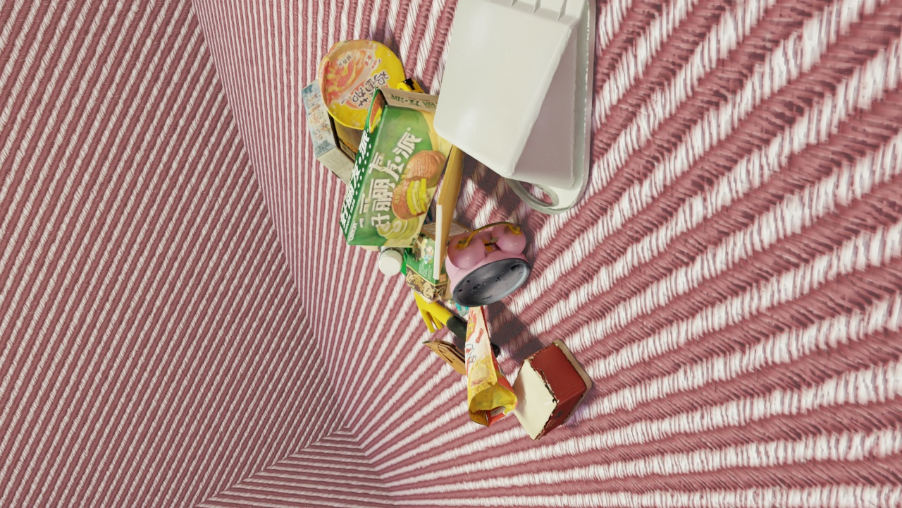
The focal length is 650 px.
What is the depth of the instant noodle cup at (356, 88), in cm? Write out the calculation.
Opposite edges: (388, 47), (330, 115)
Real span ≈ 14.5 cm
Span in pixels = √((388 − 330)² + (115 − 47)²) = 89 px
Depth = focal length × real span / span in pixels = 650 × 14.5 / 89 = 105.9 cm
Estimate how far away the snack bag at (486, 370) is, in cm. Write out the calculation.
Opposite edges: (469, 310), (507, 414)
Real span ≈ 17.6 cm
Span in pixels = √((507 − 469)² + (414 − 310)²) = 111 px
Depth = focal length × real span / span in pixels = 650 × 17.6 / 111 = 103.1 cm
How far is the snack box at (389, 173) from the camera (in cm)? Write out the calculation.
Opposite edges: (419, 92), (375, 246)
Real span ≈ 23.4 cm
Span in pixels = √((419 − 375)² + (246 − 92)²) = 160 px
Depth = focal length × real span / span in pixels = 650 × 23.4 / 160 = 95.1 cm
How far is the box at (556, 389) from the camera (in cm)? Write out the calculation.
Opposite edges: (514, 413), (581, 366)
Real span ≈ 12.3 cm
Span in pixels = √((581 − 514)² + (413 − 366)²) = 82 px
Depth = focal length × real span / span in pixels = 650 × 12.3 / 82 = 97.5 cm
